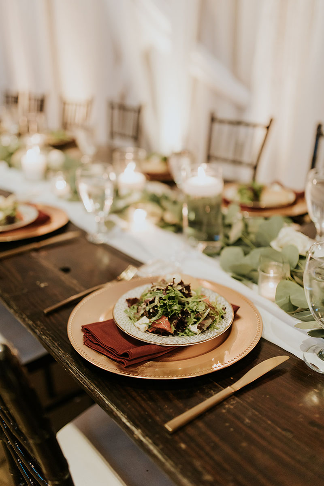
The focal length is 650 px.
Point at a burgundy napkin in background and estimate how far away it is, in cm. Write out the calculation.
Position in the image: (121, 343)
Edge pixels: (83, 340), (235, 312)
Apparent size = √((235 - 83)² + (340 - 312)²) = 155 px
Real size ≈ 25.8 cm
Distance from the camera = focal length × real size / apparent size = 650 × 25.8 / 155 = 108.2 cm
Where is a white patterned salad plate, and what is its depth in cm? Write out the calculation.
Position in the image: (170, 339)
Edge pixels: (114, 318), (231, 323)
Apparent size = √((231 - 114)² + (323 - 318)²) = 117 px
Real size ≈ 19.8 cm
Distance from the camera = focal length × real size / apparent size = 650 × 19.8 / 117 = 110.0 cm
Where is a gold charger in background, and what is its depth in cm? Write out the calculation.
Position in the image: (177, 357)
Edge pixels: (67, 329), (258, 340)
Apparent size = √((258 - 67)² + (340 - 329)²) = 191 px
Real size ≈ 32.3 cm
Distance from the camera = focal length × real size / apparent size = 650 × 32.3 / 191 = 109.9 cm
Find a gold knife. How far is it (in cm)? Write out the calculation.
Position in the image: (224, 393)
Edge pixels: (167, 428), (284, 355)
Apparent size = √((284 - 167)² + (428 - 355)²) = 138 px
Real size ≈ 21.5 cm
Distance from the camera = focal length × real size / apparent size = 650 × 21.5 / 138 = 101.3 cm
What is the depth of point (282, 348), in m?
1.138
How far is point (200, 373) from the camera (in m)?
1.024
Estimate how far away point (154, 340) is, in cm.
106.5
